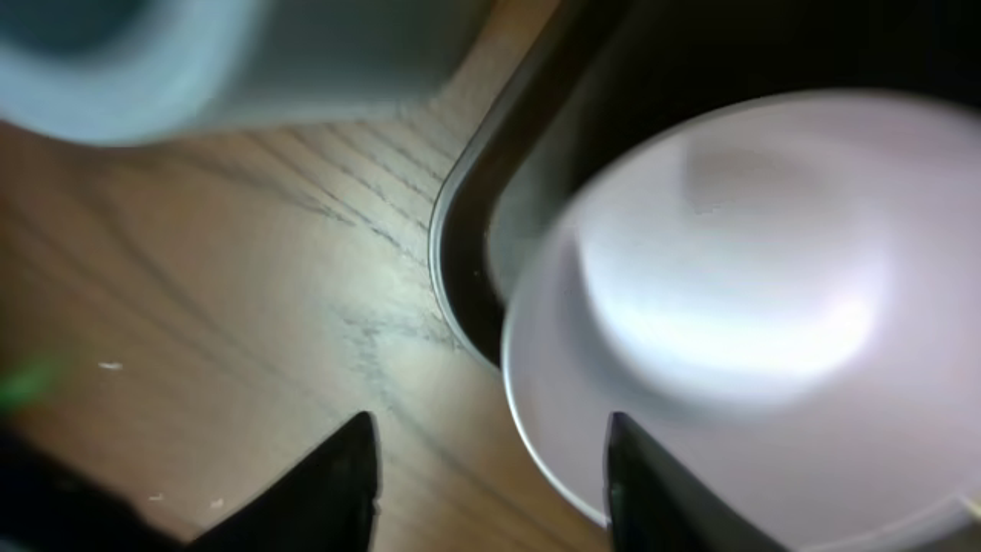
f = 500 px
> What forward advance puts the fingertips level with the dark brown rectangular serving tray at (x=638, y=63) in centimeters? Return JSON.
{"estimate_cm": 7.5}
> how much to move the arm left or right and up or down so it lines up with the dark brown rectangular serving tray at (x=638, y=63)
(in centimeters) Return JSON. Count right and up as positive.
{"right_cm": 4.1, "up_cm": 6.7}
